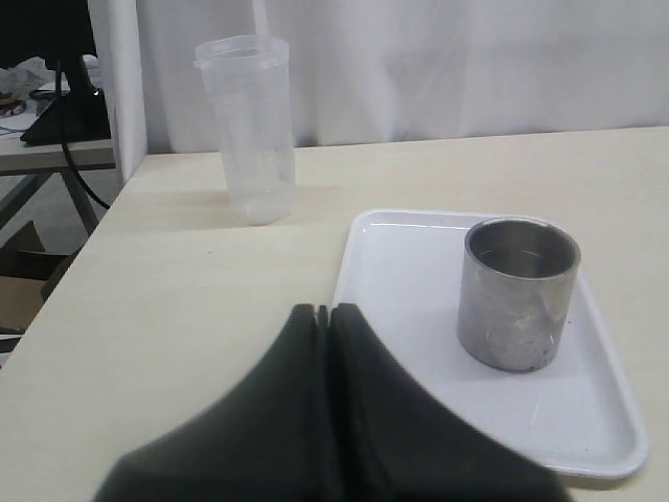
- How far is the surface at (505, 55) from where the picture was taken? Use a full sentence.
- The camera is separated from the surface at (505, 55) by 24.7 inches.
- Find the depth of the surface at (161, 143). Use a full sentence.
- In this image, the depth of the surface at (161, 143) is roughly 27.4 inches.
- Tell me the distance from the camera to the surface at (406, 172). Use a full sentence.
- The photo places the surface at (406, 172) at a depth of 24.0 inches.
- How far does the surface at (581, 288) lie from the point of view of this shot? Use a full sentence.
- The camera sees the surface at (581, 288) at a depth of 16.0 inches.
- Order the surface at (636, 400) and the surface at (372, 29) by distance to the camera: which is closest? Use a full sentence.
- In the depth comparison of the surface at (636, 400) and the surface at (372, 29), the closer one is the surface at (636, 400).
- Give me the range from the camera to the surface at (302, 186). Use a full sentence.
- From where the picture was taken, the surface at (302, 186) is about 23.4 inches away.
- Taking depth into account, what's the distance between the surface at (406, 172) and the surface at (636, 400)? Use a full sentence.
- Taking depth into account, the surface at (406, 172) and the surface at (636, 400) are 14.0 inches apart.
